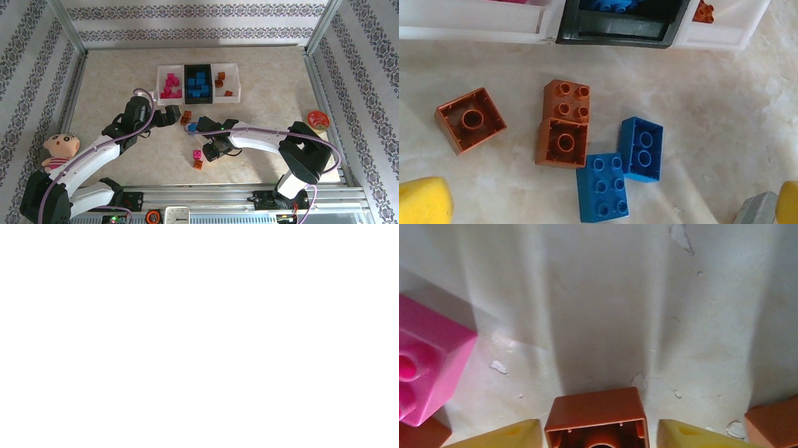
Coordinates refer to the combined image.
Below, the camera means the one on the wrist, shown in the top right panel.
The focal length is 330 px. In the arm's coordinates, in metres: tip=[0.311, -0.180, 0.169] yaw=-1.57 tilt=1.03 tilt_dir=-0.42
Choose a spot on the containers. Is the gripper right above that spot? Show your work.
Containers: at (458, 29)
Spot straight below the gripper: (479, 214)
Error right in the image ≈ -0.040 m
Error up in the image ≈ 0.107 m
Image right, in the arm's axes = (cos(yaw), sin(yaw)) = (cos(-1.57), sin(-1.57)) = (0.001, -1.000)
Image up, in the arm's axes = (-sin(yaw), cos(yaw)) = (1.000, 0.001)
Move = error right * image right + error up * image up = -0.040 * (0.001, -1.000) + 0.107 * (1.000, 0.001) = (0.107, 0.040) m
Target = tip + move = (0.311, -0.180) + (0.107, 0.040) = (0.418, -0.140) m
Distance to move = sqrt(0.107^2 + 0.040^2) = 0.114 m
Lined up (within 0.02 m)? 0.114 >= 0.02, so no
